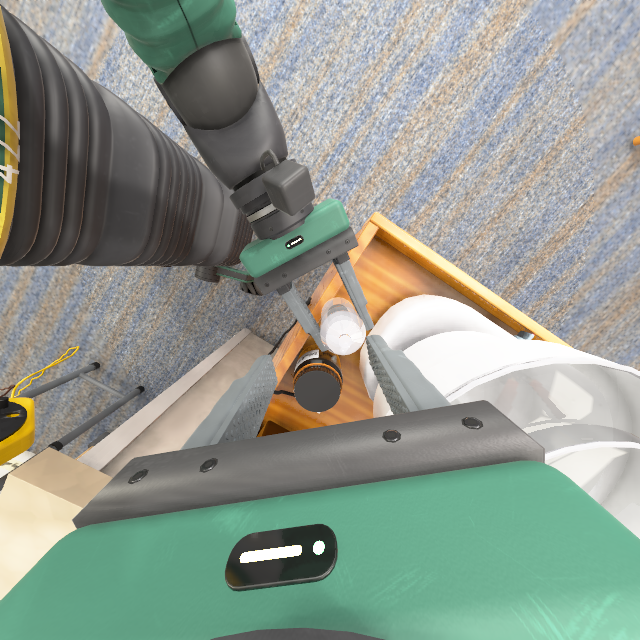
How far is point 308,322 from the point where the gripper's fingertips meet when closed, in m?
0.106

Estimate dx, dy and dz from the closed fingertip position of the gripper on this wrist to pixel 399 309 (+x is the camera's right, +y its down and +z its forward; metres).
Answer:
(0.137, -0.049, 0.227)

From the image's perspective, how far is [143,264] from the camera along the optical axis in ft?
1.677

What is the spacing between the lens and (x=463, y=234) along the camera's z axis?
1.092 m

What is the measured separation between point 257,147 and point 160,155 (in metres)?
0.384

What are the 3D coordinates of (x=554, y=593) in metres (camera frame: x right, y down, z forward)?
(0.030, 0.035, 0.030)

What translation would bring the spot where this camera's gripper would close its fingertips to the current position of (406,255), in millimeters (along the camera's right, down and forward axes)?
(163, -153, 265)

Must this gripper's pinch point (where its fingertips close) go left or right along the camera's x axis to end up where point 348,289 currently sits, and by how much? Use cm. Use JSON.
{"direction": "right", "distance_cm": 3.2}

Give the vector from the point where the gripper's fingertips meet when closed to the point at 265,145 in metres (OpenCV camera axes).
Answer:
(-0.043, -0.167, 0.002)

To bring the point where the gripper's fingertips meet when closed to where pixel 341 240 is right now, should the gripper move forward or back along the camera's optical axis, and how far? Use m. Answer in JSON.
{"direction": "forward", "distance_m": 0.049}

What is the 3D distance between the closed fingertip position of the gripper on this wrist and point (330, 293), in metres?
0.236

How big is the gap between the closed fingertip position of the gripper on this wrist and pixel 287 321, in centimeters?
103.5

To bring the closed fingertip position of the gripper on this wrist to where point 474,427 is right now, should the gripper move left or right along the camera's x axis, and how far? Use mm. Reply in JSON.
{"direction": "right", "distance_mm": 38}

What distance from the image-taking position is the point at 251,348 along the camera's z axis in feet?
3.534

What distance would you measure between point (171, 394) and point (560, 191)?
1.685 metres

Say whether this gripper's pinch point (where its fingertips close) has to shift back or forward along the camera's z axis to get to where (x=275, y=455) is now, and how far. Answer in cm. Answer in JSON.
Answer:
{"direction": "back", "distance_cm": 11.9}

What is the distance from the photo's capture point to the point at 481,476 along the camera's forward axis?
0.047m

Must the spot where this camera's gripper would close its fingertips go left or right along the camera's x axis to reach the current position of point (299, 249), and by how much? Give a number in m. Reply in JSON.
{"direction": "left", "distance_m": 0.021}

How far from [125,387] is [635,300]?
104.26 inches

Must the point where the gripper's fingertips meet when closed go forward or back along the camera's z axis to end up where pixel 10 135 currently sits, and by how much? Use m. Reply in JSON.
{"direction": "forward", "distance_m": 0.034}
